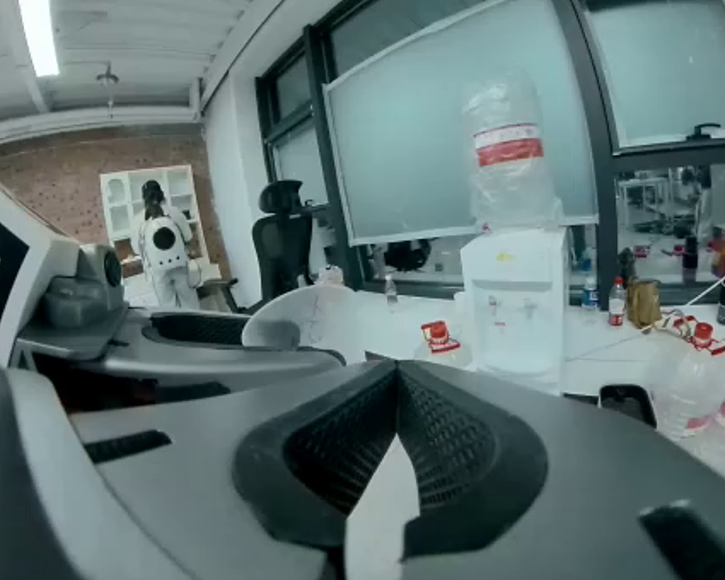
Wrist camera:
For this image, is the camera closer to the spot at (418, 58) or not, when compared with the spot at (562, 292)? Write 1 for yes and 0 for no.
0
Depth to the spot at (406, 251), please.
Close to 180.8cm.
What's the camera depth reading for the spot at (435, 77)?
Approximately 106.3cm.
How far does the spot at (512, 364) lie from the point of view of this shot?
The camera is 75.1cm from the spot at (512, 364).
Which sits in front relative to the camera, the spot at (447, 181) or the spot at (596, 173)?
The spot at (596, 173), it seems.
